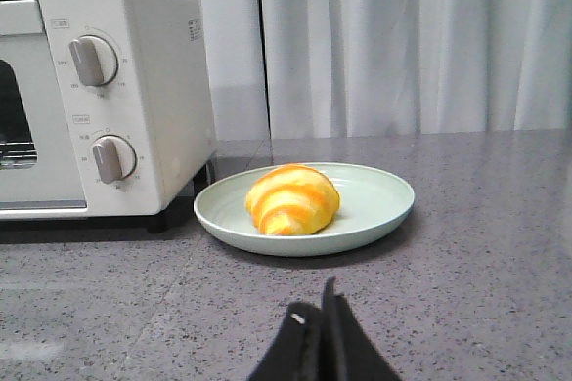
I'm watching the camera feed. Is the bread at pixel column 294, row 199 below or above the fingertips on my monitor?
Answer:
The bread at pixel column 294, row 199 appears above the fingertips in the camera image.
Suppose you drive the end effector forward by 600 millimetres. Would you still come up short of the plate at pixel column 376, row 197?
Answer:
no
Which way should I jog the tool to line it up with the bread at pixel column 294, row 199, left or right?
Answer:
I'd say left.
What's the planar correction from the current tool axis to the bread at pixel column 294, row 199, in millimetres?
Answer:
The in-plane displacement from the gripper axis to the bread at pixel column 294, row 199 amounts to 17 millimetres to the left and 63 millimetres down.
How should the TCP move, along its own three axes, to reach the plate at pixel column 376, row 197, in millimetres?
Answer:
Move 60 millimetres to the right, 86 millimetres down and 344 millimetres forward.
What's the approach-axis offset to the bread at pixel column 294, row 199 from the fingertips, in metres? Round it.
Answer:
Roughly 0.27 metres ahead of the tips.
